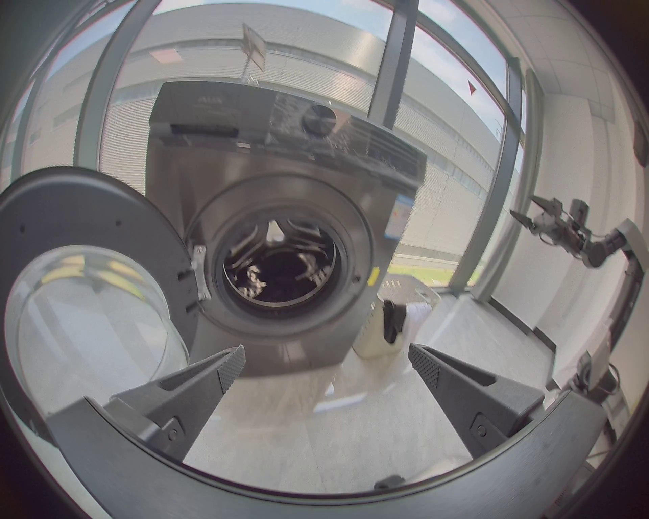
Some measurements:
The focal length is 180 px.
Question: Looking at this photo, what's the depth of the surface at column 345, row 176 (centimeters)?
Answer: It's about 32.3 cm away.

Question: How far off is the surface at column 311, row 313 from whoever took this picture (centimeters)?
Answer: Approximately 48.5 cm.

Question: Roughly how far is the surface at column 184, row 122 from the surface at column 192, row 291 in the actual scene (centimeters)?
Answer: Close to 29.9 cm.

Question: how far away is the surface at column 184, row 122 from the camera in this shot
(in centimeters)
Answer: It's about 18.9 cm away.

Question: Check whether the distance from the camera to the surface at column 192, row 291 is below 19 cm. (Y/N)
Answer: N

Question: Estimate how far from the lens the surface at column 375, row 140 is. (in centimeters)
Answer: That's 29.8 cm.

